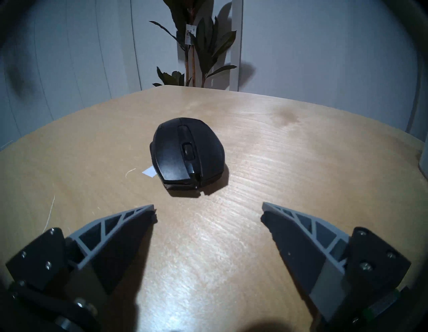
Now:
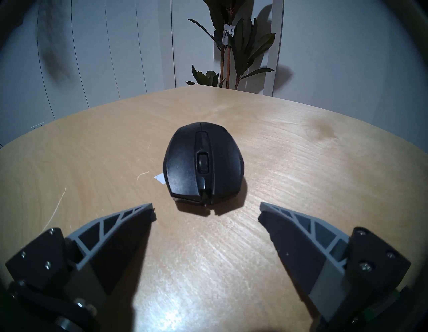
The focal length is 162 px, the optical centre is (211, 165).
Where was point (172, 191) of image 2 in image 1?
[165, 179]
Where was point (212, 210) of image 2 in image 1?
[202, 192]
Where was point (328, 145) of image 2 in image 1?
[292, 129]
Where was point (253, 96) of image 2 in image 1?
[220, 93]
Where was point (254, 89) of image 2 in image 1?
[220, 86]
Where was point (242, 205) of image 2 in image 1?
[227, 184]
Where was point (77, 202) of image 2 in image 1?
[70, 205]
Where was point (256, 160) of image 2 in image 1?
[232, 147]
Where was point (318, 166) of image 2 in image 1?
[286, 147]
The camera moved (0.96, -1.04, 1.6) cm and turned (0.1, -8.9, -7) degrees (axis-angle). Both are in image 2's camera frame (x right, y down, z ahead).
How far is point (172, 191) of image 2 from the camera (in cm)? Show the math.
Match in image 1: (165, 179)
Lens distortion: small
With the camera's turn undone = (165, 179) rotated by (-0.1, 8.9, 7) degrees = (190, 175)
Parallax in x = 190 − 172 = 18 px
Pixels from centre = 190 − 211 = -21 px
Depth = (focal length × move right − pixels from centre × move ahead) ÷ parallax = (162 × 0.96 − (-21) × 1.6) ÷ 18 = (155.52 − (-33.6)) ÷ 18 = 189.12 ÷ 18 = 10.5 cm
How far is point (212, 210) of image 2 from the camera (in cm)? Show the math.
Match in image 1: (202, 192)
Lens distortion: small
With the camera's turn undone = (202, 192) rotated by (-0.1, 8.9, 7) degrees = (224, 193)
Parallax in y = 193 − 210 = -17 px
Pixels from centre = 193 − 165 = 28 px
Depth = (focal length × move down − pixels from centre × move ahead) ÷ parallax = (162 × (-1.04) − 28 × 1.6) ÷ (-17) = (-168.48 − 44.8) ÷ (-17) = -213.28 ÷ (-17) = 12.5 cm
